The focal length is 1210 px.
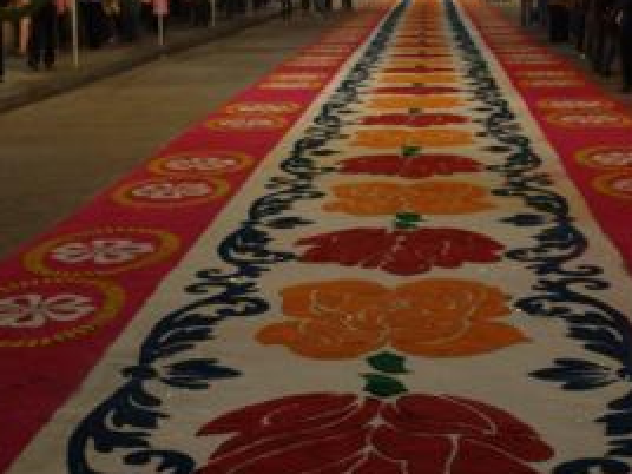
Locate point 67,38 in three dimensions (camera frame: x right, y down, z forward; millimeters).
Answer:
(-4090, -3249, 19999)

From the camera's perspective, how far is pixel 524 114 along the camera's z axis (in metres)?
11.2

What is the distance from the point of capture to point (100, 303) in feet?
17.0

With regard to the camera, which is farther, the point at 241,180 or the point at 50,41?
the point at 50,41

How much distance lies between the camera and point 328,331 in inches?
184

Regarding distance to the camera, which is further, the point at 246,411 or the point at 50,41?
the point at 50,41

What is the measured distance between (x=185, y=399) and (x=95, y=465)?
0.56m

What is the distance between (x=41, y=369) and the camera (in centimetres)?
436

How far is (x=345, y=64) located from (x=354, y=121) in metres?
6.16

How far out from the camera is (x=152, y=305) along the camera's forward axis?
16.8ft

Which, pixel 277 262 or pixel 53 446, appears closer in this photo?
pixel 53 446

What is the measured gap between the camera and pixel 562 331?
4.63 metres

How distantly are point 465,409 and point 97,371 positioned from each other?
1.34 metres

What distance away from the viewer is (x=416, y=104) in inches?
470

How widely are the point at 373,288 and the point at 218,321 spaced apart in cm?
77

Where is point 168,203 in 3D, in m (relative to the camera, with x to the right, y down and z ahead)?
(-0.89, -0.20, 7.28)

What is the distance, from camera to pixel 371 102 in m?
12.2

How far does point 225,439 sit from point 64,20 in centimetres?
1706

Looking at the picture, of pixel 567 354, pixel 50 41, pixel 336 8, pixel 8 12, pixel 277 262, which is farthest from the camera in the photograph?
pixel 336 8

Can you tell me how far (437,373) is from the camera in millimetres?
4186

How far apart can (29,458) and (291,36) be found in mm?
20481

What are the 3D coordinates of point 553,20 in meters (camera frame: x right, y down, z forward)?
(3.97, -3.63, 20.37)

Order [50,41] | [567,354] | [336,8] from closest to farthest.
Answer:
1. [567,354]
2. [50,41]
3. [336,8]
